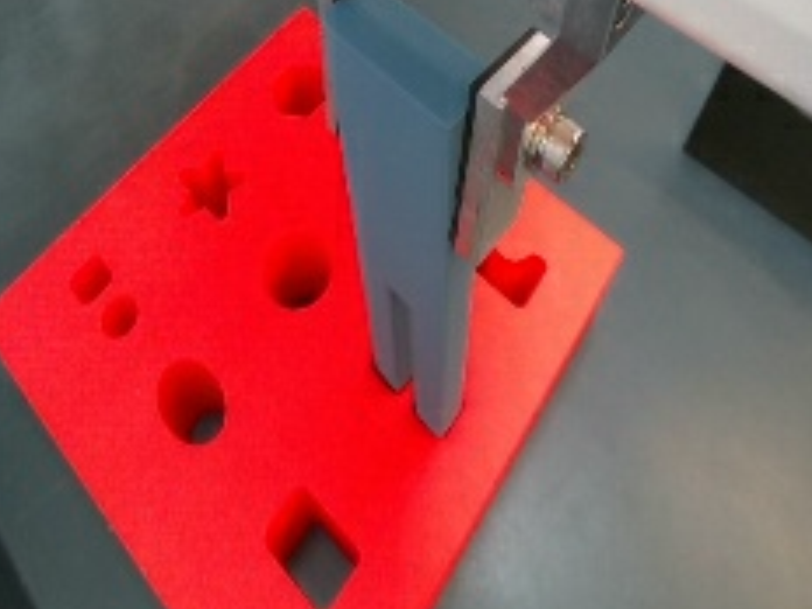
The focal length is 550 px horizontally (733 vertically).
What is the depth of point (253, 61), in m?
0.335
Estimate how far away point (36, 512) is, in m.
0.273
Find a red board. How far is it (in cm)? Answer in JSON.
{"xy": [218, 274], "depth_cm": 27.3}
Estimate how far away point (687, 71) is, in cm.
39.4
